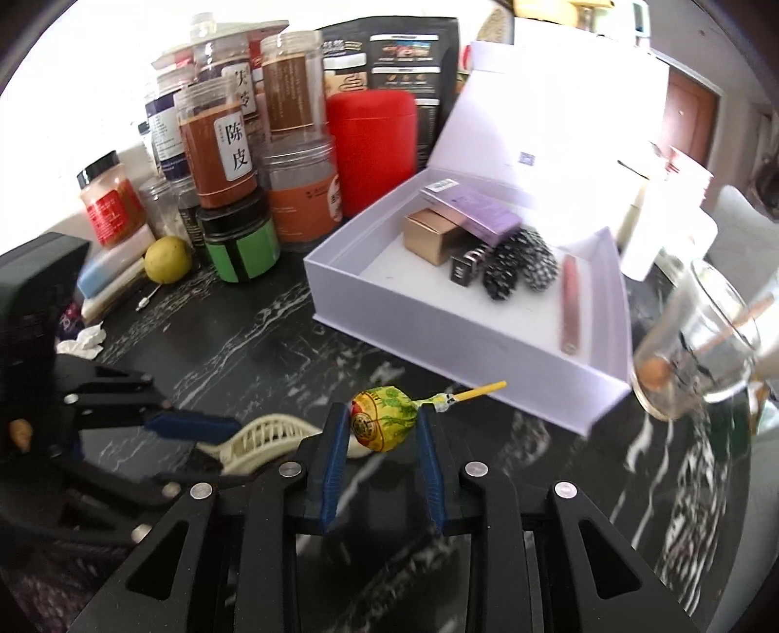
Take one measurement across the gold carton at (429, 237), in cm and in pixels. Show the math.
Real size: about 4.4 cm
Edge pixels: (418, 256), (442, 216)
Size in the image = sqrt((442 - 418)^2 + (256 - 216)^2) = 47 px
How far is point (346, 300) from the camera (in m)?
0.200
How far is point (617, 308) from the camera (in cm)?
17.4
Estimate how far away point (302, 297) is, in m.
0.255
